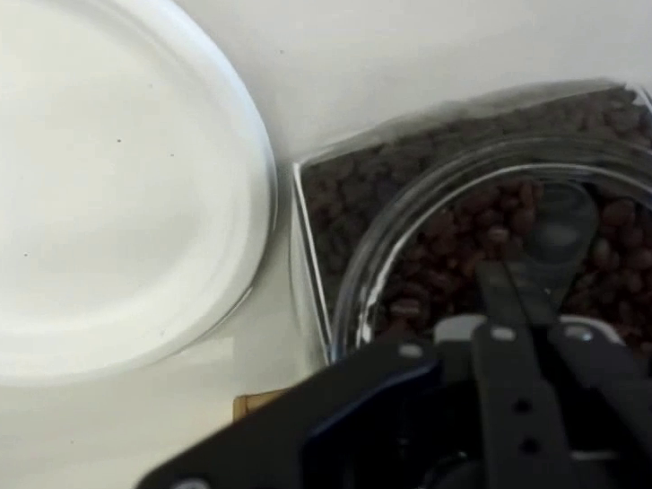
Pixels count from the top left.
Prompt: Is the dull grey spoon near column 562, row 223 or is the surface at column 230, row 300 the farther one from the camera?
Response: surface at column 230, row 300

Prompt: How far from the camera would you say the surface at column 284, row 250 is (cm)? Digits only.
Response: 33.2

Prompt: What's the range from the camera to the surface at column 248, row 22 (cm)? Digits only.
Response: 26.5

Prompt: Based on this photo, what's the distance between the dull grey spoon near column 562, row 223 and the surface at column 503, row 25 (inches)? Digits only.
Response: 4.5

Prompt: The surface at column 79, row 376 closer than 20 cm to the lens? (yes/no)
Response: no

